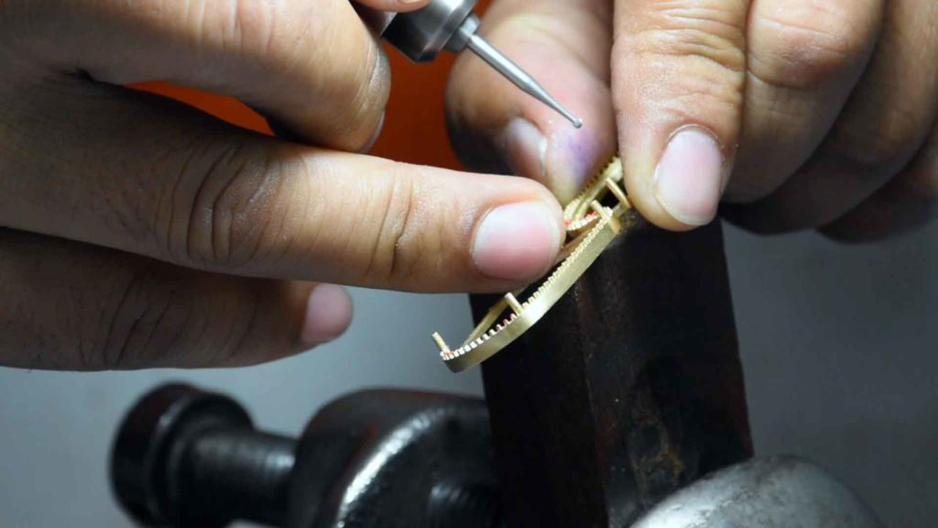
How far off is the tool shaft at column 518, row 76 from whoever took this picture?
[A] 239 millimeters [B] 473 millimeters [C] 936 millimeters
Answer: A
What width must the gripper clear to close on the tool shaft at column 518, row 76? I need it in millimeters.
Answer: 2 millimeters
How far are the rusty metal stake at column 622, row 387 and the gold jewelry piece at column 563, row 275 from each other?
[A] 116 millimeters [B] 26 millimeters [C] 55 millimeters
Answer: B
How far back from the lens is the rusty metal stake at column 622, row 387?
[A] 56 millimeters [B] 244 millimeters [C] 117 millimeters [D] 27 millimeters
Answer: B
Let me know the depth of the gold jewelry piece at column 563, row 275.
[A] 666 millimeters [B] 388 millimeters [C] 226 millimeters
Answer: C
